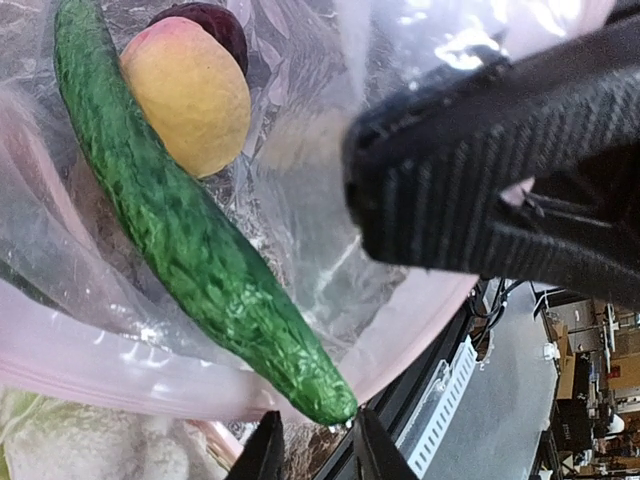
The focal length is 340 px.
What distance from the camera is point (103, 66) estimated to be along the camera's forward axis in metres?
0.091

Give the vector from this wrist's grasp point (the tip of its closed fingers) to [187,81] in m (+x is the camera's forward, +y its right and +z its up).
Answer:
(0.031, -0.053, 0.119)

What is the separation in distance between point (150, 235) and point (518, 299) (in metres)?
0.660

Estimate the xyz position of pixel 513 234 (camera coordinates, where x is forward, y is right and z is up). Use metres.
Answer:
(0.038, 0.025, 0.001)

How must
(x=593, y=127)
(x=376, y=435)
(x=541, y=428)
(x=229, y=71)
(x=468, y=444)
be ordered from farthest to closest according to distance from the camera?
(x=541, y=428) → (x=468, y=444) → (x=229, y=71) → (x=376, y=435) → (x=593, y=127)

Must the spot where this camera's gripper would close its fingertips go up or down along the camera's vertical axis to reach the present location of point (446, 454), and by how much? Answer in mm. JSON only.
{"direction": "down", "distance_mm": 191}

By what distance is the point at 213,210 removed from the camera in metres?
0.089

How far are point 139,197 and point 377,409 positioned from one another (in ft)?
0.897

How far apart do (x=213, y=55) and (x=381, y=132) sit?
0.132 meters

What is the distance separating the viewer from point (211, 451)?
10.7 centimetres

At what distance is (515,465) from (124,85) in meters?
0.703

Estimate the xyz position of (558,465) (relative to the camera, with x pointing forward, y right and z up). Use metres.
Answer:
(0.540, 0.583, -0.529)

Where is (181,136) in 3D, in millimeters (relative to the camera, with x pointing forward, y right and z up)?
(132, -54, 44)

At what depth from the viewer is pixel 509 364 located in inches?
18.90

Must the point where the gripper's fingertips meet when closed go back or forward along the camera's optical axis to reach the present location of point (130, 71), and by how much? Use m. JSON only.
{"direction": "forward", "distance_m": 0.022}

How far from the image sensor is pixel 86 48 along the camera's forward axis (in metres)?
0.091

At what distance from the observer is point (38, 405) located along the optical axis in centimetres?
6.4

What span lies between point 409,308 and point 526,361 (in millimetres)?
647

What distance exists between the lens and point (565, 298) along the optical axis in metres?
0.603

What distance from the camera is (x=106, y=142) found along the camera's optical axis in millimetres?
83

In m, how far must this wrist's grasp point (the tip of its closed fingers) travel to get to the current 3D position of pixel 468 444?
0.388

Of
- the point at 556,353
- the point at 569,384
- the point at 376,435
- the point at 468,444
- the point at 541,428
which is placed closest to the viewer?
the point at 376,435

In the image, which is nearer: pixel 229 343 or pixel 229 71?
pixel 229 343

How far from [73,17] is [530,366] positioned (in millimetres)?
768

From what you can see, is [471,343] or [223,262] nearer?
[223,262]

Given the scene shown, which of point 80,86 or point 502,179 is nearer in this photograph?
point 502,179

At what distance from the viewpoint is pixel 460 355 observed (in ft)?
1.252
